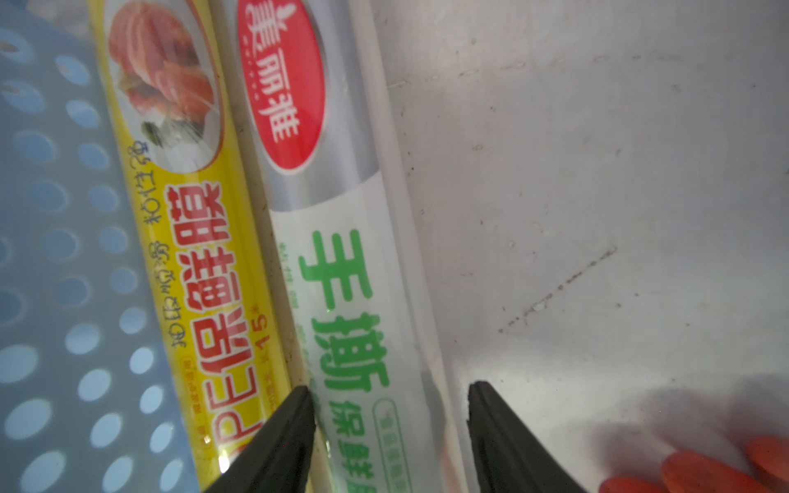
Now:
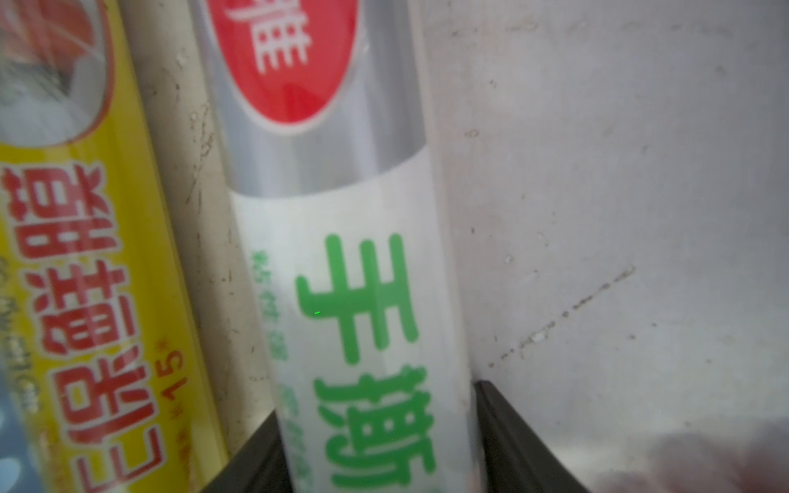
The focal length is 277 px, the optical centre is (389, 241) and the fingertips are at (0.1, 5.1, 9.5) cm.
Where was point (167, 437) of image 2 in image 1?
[259, 375]
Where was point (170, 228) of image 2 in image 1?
[255, 227]
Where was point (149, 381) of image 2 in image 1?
[248, 333]
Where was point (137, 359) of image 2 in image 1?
[241, 317]
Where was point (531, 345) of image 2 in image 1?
[533, 314]
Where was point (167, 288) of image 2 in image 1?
[256, 269]
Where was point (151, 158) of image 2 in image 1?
[244, 178]
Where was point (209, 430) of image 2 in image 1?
[283, 378]
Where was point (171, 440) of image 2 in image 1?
[261, 378]
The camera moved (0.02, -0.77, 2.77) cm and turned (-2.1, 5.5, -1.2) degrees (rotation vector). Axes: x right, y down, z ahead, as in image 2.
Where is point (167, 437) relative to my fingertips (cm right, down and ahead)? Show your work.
Same point in image 1: (259, 375)
Lens distortion: small
With the camera's turn undone = (259, 375) rotated by (2.1, -5.5, 1.2) degrees = (225, 366)
Parallax in y = 366 − 437 = -71 px
Pixels from centre = 366 − 241 = 125 px
Depth = (focal length × move down − pixels from centre × move ahead) ÷ parallax = (277 × (-0.77) − 125 × 2.77) ÷ (-71) = (-213.29 − 346.25) ÷ (-71) = -559.54 ÷ (-71) = 7.9 cm
Right of the camera ≈ -6.3 cm
Down from the camera ≈ 5.2 cm
From the fingertips = (right, down, depth) − fingertips = (-6.3, 5.2, 7.9) − (0.1, 5.1, 9.5) = (-6.4, 0.1, -1.6) cm
If I closed now, would that point be between the fingertips? no
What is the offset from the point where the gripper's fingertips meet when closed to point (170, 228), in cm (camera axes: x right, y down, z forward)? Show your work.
Same point in image 1: (255, 227)
Lens distortion: small
With the camera's turn undone = (255, 227) rotated by (2.1, -5.5, 1.2) degrees = (220, 213)
Parallax in x = 220 − 170 = 50 px
Pixels from centre = 220 − 389 = -169 px
Depth = (focal length × move right − pixels from centre × move ahead) ÷ parallax = (277 × 0.02 − (-169) × 2.77) ÷ 50 = (5.54 − (-468.13)) ÷ 50 = 473.67 ÷ 50 = 9.5 cm
Right of the camera = (x − centre x) × depth ÷ focal length = (170 − 389) × 9.5 ÷ 277 = -7.5 cm
Down from the camera = (y − centre y) × depth ÷ focal length = (228 − 241) × 9.5 ÷ 277 = -0.4 cm
From the fingertips = (right, down, depth) − fingertips = (-7.5, -0.4, 9.5) − (0.1, 5.1, 9.5) = (-7.6, -5.5, 0.0) cm
If I closed now, would that point be between the fingertips? no
